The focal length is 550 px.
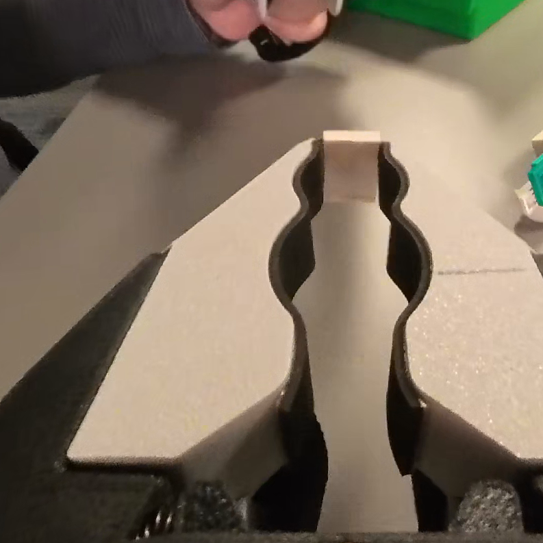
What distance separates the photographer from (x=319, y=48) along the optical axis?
35.6 cm

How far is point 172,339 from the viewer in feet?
0.278

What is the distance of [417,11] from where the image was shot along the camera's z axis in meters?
0.340

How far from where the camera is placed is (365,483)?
17.1 centimetres

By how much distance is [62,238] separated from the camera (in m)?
0.268

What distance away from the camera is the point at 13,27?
0.397 metres

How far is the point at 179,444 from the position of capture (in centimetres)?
7.1
